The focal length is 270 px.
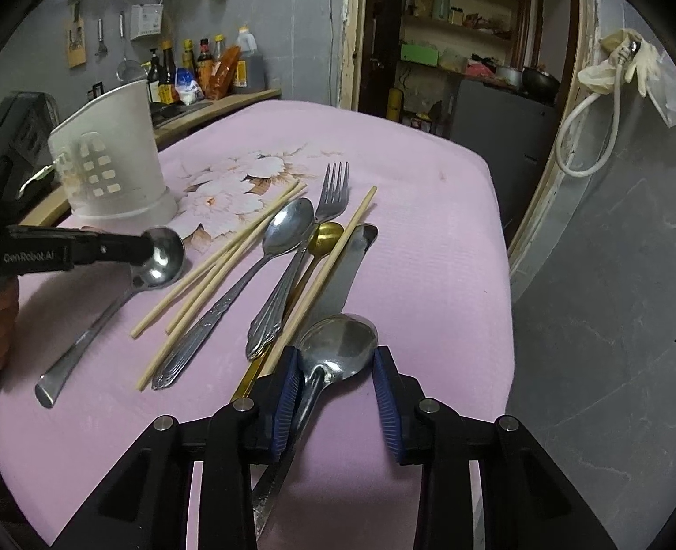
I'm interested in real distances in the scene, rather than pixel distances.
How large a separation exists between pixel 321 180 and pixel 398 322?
0.18m

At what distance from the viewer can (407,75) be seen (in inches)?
61.29

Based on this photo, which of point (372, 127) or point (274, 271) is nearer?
point (274, 271)

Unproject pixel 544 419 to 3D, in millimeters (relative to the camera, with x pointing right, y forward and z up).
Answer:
(594, 521, -402)

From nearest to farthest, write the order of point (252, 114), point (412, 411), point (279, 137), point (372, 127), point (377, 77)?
1. point (412, 411)
2. point (279, 137)
3. point (372, 127)
4. point (252, 114)
5. point (377, 77)

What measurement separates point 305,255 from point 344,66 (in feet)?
2.59

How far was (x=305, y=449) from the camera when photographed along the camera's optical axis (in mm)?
99

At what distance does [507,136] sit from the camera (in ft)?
2.90

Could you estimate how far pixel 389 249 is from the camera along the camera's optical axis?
0.617 feet

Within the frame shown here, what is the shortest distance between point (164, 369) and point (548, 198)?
1008 mm

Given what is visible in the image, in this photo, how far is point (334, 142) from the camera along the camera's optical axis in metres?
0.33

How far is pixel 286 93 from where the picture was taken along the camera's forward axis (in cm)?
76.2

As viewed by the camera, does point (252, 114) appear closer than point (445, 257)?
No

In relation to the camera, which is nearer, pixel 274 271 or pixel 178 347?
pixel 178 347

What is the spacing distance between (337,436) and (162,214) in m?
0.22

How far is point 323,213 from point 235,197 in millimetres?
92

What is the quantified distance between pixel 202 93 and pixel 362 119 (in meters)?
0.69

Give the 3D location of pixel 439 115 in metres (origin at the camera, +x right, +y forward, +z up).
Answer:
(0.598, 1.315, 0.937)

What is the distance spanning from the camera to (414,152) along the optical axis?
33.1 cm

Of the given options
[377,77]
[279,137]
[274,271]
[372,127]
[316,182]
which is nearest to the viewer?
[274,271]

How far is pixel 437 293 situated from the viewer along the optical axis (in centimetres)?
16.0

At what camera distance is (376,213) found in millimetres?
219

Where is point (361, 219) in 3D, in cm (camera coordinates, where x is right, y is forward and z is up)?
(1.8, 21.1, 4.4)
